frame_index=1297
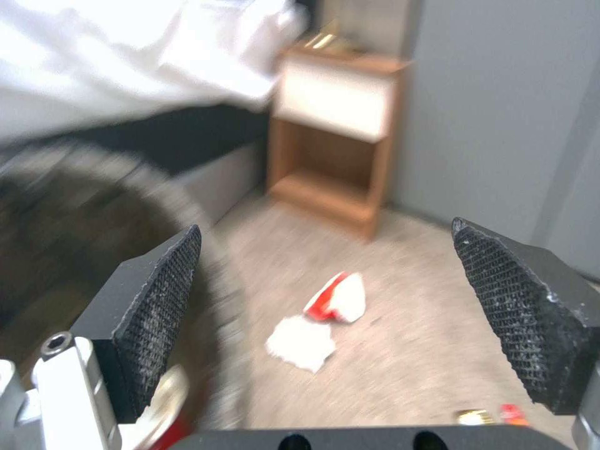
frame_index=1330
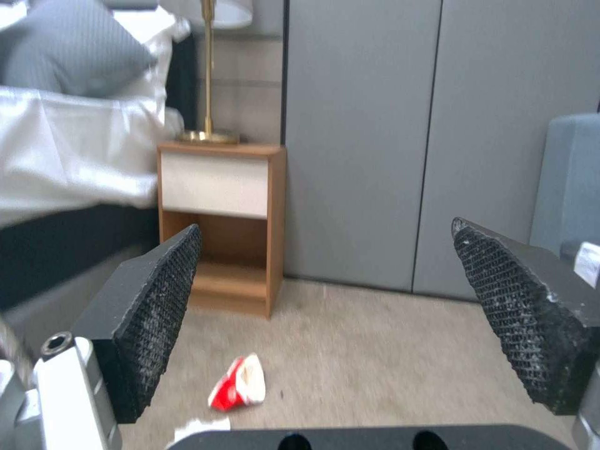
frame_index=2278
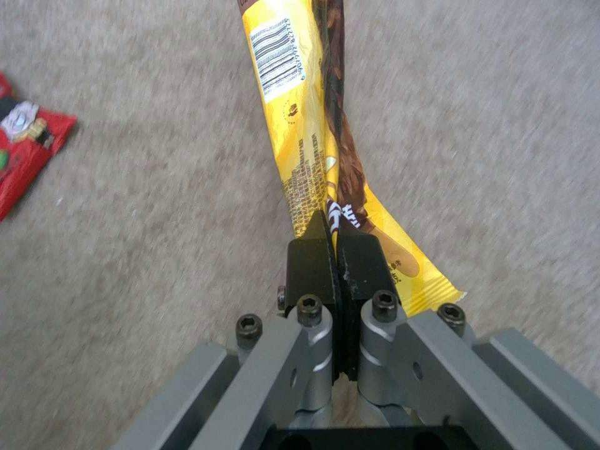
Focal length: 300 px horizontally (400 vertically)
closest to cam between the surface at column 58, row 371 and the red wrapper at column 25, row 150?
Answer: surface at column 58, row 371
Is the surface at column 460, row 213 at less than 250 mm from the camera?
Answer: yes
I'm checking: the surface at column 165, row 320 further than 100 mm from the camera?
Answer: yes
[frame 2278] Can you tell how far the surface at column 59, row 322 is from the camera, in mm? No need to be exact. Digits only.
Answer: 143
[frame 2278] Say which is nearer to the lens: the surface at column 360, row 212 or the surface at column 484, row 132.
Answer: surface at column 360, row 212
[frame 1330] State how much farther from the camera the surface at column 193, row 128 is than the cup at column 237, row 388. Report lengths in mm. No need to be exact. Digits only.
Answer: 478
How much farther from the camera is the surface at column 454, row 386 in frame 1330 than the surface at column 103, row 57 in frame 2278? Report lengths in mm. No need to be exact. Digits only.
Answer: 572
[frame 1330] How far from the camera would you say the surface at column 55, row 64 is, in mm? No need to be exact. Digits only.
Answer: 775
